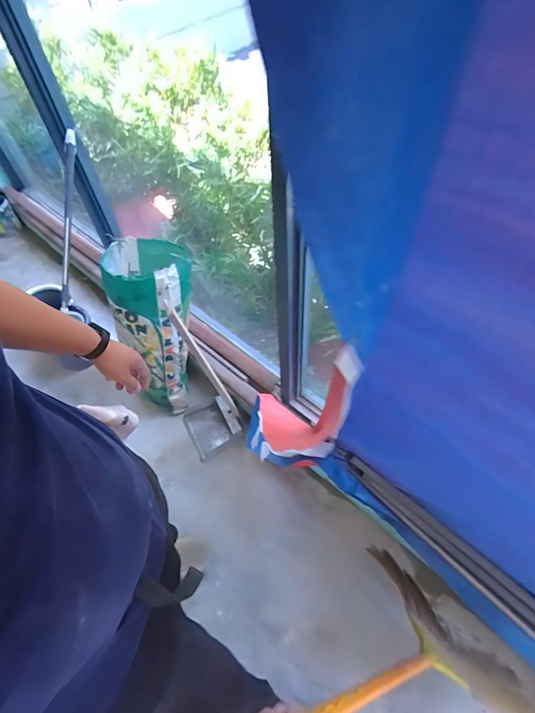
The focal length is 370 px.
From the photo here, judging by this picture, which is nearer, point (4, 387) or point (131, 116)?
point (4, 387)

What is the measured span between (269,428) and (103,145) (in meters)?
2.175

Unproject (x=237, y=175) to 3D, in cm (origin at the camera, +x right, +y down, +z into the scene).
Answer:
(-13.1, -78.1, 161.0)

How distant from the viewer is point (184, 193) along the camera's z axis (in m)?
1.936

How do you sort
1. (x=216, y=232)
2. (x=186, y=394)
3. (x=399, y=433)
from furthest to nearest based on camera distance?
(x=216, y=232), (x=186, y=394), (x=399, y=433)

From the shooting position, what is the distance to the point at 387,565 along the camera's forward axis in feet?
3.598

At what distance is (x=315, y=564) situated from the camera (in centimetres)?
121.9

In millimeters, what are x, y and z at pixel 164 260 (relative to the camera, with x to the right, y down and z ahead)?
(-385, -356, 1388)

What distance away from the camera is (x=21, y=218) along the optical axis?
2.316 meters

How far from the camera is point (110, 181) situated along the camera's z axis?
246.2cm

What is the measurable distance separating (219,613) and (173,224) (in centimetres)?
179.9

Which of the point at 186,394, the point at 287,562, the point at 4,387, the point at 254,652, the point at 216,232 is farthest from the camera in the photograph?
the point at 216,232

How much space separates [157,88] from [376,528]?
2.499 m

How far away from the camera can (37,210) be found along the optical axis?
84.14 inches

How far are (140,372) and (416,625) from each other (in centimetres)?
85.7

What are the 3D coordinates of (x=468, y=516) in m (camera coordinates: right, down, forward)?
(0.536, 0.426, 0.995)

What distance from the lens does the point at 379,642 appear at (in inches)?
41.22

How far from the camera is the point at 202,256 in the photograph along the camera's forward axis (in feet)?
6.006

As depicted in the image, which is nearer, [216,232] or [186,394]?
[186,394]

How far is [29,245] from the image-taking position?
226.5 centimetres

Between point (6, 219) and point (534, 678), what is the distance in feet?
10.345

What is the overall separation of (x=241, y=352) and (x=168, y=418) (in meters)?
0.410
